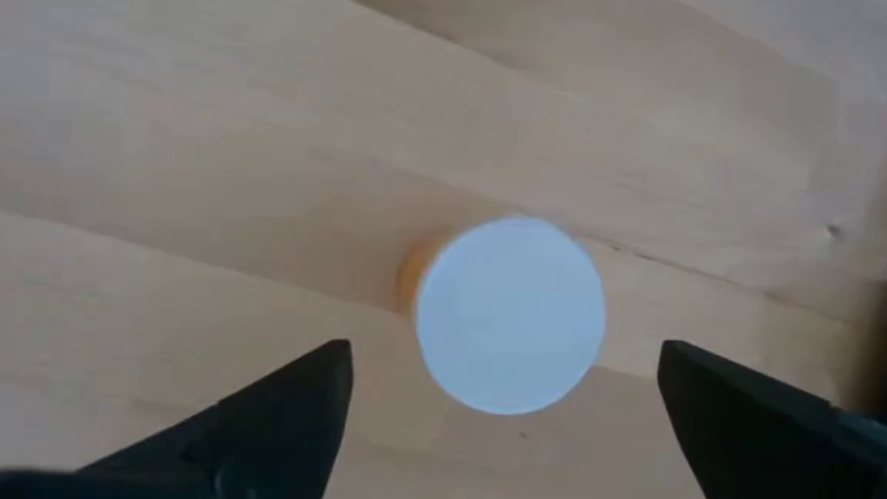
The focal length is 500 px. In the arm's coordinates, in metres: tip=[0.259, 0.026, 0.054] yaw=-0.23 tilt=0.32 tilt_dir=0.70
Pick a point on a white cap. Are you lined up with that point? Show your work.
White cap: pixel (512, 316)
Spot straight below the gripper: (508, 349)
Gap right in the image: about 0.001 m
Gap up in the image: about 0.007 m
Image right, in the arm's axes = (cos(yaw), sin(yaw)) = (cos(-0.23), sin(-0.23)) = (0.974, -0.228)
Image up, in the arm's axes = (-sin(yaw), cos(yaw)) = (0.228, 0.974)
Move = gap right * image right + gap up * image up = 0.001 * (0.974, -0.228) + 0.007 * (0.228, 0.974) = (0.003, 0.007) m
New position = tip + move = (0.259, 0.026) + (0.003, 0.007) = (0.262, 0.033) m
Length of the move = sqrt(0.003^2 + 0.007^2) = 0.008 m
Lined up (within 0.02 m)? 0.008 < 0.02, so yes
